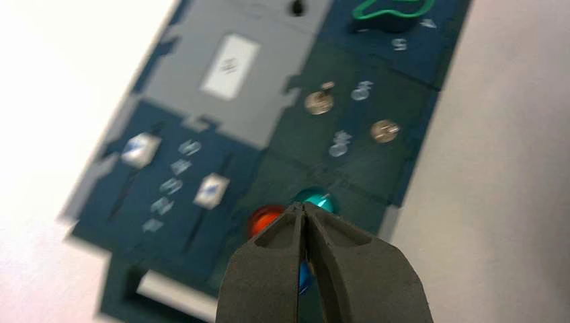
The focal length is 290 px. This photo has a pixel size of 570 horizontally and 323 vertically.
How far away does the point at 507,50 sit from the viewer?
338mm

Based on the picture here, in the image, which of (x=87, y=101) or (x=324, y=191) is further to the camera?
(x=87, y=101)

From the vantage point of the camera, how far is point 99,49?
10.09 inches

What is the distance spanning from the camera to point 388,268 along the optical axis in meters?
0.075

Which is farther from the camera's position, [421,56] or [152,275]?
[421,56]

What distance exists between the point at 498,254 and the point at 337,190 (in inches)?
8.76

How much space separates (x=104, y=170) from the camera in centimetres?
20.4

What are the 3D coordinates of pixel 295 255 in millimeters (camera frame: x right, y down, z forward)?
(3, 26, 84)

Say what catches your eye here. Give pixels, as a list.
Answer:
- red button [265,218]

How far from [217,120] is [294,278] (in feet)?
0.537

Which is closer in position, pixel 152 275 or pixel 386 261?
pixel 386 261

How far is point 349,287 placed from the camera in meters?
0.073

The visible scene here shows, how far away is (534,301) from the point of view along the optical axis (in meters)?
0.302

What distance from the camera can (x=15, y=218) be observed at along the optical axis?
9.17 inches

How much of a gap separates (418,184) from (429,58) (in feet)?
0.436

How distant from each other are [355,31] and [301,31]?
0.044 m

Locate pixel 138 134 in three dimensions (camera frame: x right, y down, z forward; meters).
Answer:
(-0.105, -0.021, 0.210)

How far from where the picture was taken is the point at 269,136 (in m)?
0.217
